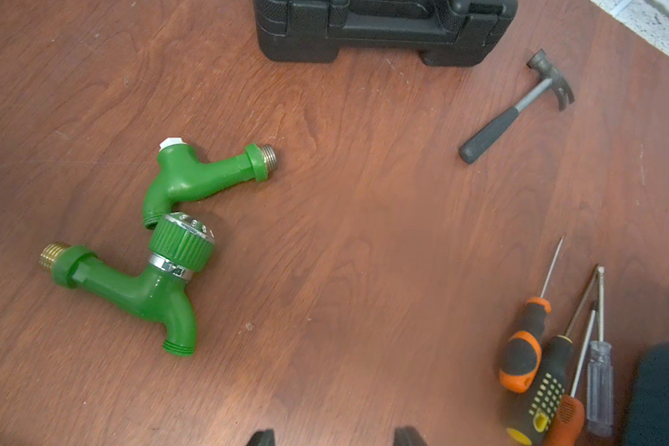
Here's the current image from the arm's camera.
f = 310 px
If someone looks at a mirrored copy of this photo, which side, right or left, should they search for the black tool case near (447, 17)?
=> Left
If the green tap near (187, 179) must leave the photo by the nearest side, which way does it travel, right or left?
=> Left
